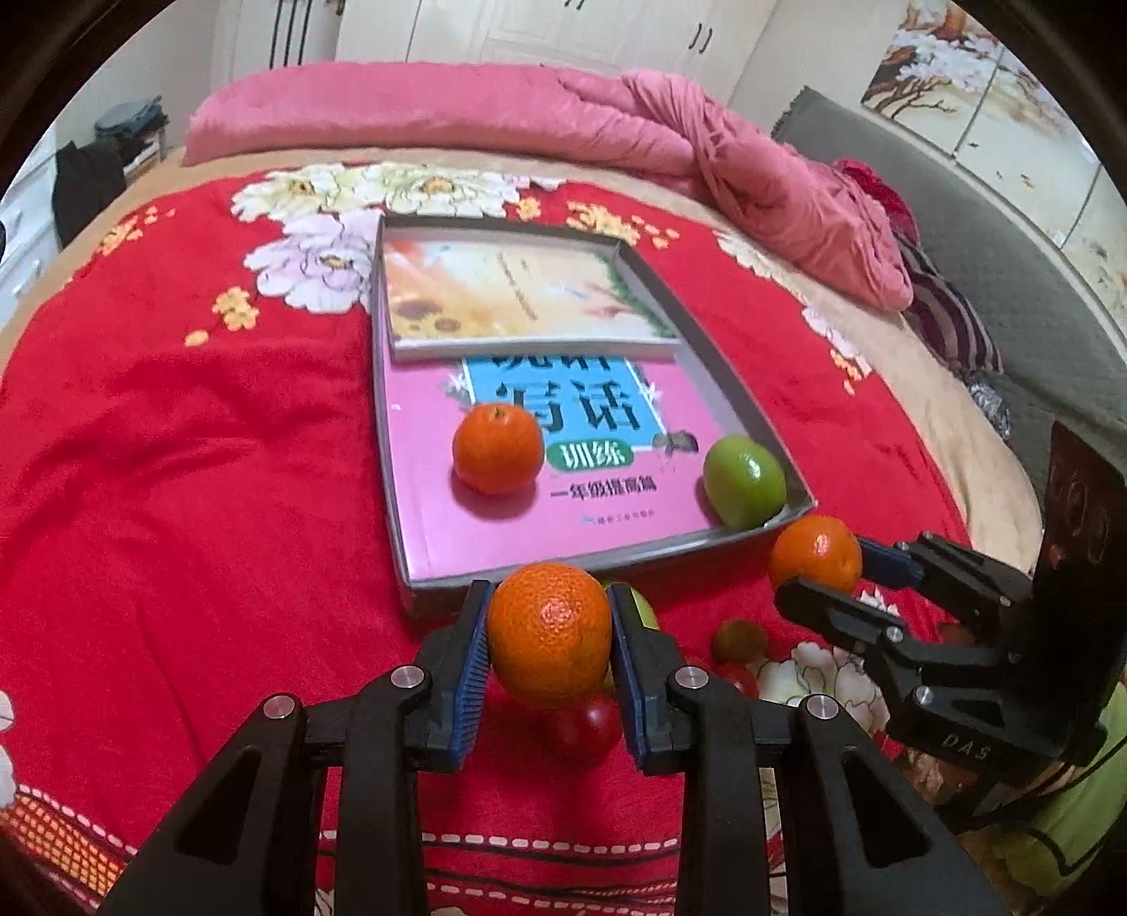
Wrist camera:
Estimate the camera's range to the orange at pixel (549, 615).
0.095 m.
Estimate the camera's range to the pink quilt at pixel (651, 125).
0.594 m.
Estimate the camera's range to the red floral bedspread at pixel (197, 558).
0.141 m.
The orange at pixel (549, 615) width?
Close to 0.029 m.
